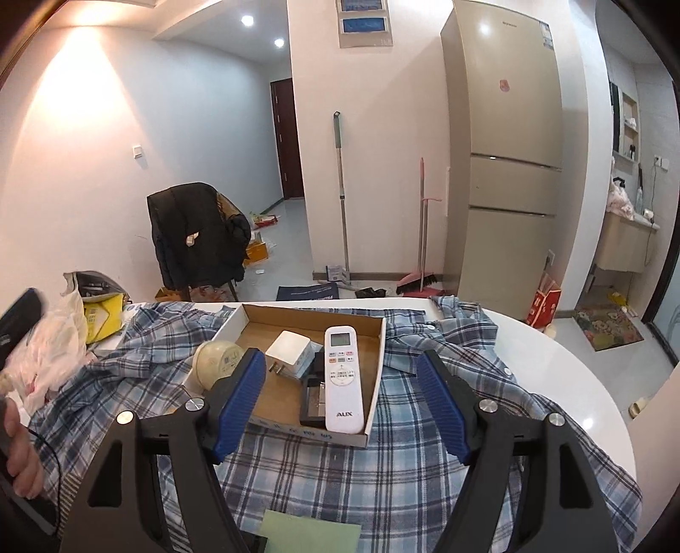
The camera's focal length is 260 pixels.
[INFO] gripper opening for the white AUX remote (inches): 1.6
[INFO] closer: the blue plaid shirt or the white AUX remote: blue plaid shirt
